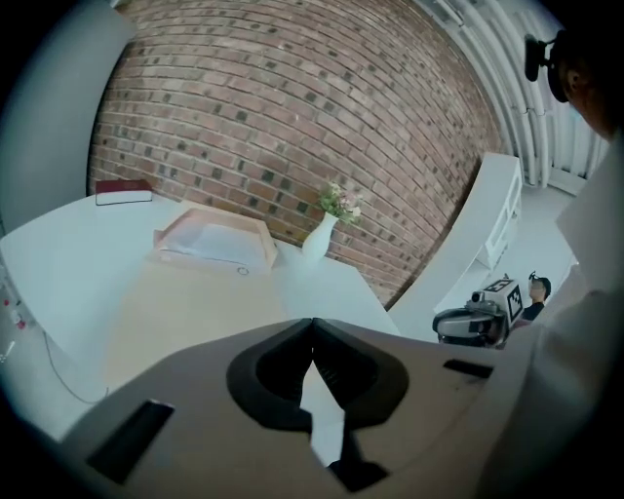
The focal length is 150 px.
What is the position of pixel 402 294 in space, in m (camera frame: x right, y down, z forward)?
(0.793, 0.415, 1.144)

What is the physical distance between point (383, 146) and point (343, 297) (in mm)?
701

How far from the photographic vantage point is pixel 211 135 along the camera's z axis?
1.425 feet

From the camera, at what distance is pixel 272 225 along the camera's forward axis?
65.7cm

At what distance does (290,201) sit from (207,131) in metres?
0.462

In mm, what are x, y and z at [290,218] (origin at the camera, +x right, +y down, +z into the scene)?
(-99, -132, 659)

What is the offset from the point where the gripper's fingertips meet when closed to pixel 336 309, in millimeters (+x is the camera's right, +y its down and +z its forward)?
(69, 138, 322)

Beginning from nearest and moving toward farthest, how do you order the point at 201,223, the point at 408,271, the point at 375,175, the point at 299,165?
the point at 201,223
the point at 299,165
the point at 375,175
the point at 408,271

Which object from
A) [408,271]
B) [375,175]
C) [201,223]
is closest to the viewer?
[201,223]

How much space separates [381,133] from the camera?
546mm

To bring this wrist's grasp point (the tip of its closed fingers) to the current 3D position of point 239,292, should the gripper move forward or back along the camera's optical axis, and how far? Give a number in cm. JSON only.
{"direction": "forward", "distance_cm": 20.5}

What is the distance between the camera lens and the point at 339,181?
62.5 cm

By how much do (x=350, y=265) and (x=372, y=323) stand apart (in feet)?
1.437

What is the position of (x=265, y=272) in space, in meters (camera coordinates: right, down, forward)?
(-0.138, 0.074, 0.427)

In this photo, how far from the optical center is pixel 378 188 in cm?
67.3

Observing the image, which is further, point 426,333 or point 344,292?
point 426,333

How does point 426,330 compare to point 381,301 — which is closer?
point 426,330

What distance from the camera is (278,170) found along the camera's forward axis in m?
0.556

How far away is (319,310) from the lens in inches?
15.49

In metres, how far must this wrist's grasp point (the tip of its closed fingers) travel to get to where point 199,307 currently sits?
0.265

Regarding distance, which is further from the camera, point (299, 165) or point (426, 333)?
point (426, 333)

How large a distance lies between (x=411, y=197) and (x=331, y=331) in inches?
36.54

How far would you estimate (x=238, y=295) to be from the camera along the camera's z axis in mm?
307

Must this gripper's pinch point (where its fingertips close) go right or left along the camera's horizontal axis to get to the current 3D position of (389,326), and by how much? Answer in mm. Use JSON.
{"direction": "right", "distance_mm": 275}

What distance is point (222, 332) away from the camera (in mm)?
220

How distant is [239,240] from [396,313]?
1.209 meters

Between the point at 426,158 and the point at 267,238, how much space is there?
94.3 centimetres
